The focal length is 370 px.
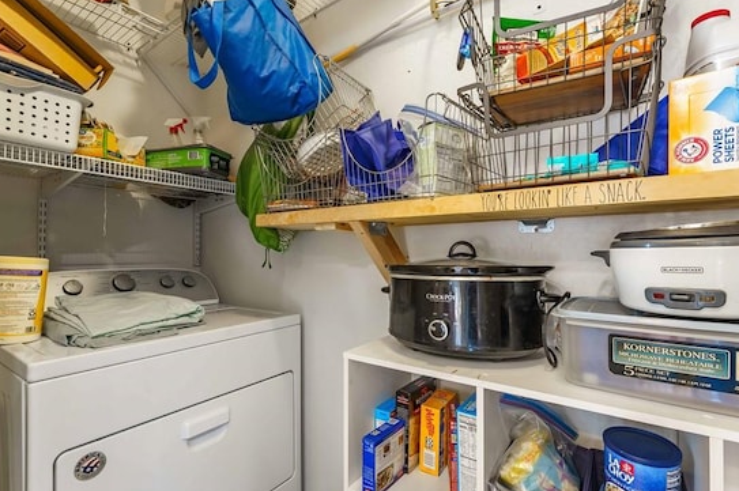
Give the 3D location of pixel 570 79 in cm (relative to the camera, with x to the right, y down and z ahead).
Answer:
(40, -32, 74)

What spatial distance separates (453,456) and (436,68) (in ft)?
3.82

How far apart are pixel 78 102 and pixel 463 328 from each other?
1.22 m

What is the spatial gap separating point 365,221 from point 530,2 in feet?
2.57

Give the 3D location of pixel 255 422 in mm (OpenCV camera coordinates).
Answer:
(-390, 606, 1258)

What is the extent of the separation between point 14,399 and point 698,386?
4.48 feet

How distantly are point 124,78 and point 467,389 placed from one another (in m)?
1.88

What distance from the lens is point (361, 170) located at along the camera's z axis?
3.38 feet

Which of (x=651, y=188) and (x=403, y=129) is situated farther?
(x=403, y=129)

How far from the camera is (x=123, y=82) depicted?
164cm

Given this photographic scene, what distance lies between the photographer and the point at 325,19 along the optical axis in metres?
1.52

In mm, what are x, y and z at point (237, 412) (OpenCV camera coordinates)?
(-428, 544, 1194)

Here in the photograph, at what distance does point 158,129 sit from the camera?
175 cm

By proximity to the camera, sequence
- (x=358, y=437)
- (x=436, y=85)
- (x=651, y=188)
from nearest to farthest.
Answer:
(x=651, y=188)
(x=358, y=437)
(x=436, y=85)

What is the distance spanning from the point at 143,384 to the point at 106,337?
153 millimetres

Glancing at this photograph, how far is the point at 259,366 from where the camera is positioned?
129cm

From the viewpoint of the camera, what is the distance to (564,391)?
2.36 ft

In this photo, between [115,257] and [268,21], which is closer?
[268,21]

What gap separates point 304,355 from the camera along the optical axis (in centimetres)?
153

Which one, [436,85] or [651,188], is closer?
[651,188]

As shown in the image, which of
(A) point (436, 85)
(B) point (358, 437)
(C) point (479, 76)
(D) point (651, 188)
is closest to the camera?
(D) point (651, 188)

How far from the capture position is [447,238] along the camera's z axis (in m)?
1.19

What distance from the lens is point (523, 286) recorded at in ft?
2.74
